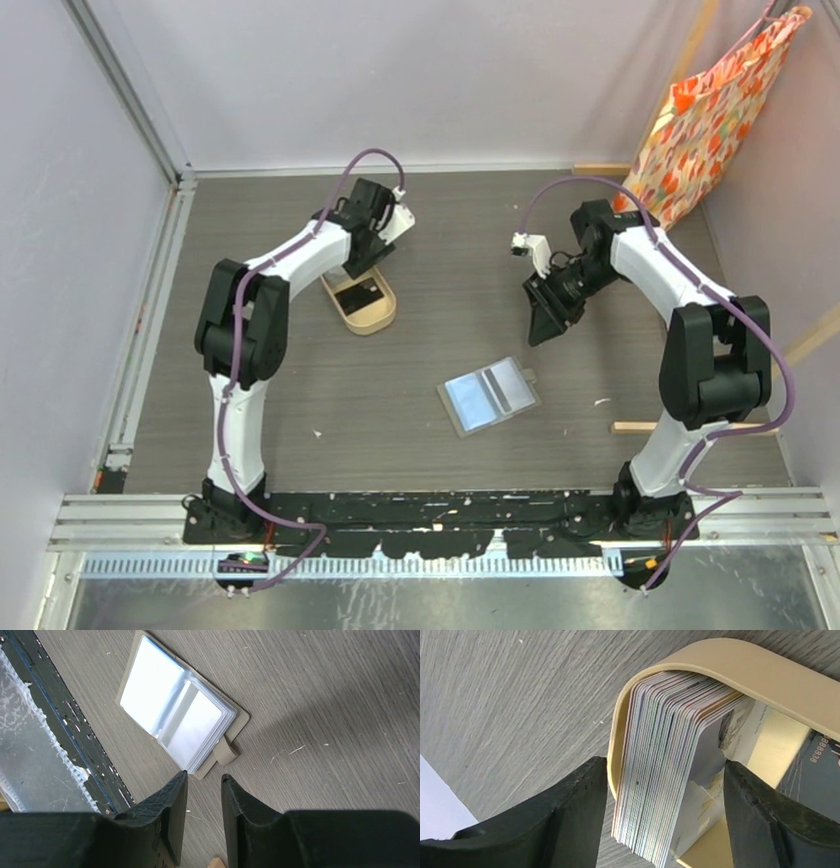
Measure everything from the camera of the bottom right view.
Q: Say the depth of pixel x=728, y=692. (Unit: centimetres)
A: It's roughly 12.5 centimetres from the lens.
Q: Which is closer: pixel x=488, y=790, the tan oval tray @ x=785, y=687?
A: The tan oval tray @ x=785, y=687 is closer to the camera.
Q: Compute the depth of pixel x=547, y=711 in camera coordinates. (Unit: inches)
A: I'd estimate 10.1 inches.
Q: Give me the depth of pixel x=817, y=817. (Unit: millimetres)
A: 81 millimetres or so.
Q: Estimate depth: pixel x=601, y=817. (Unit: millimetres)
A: Estimated at 137 millimetres.
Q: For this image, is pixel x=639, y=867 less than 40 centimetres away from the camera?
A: Yes.
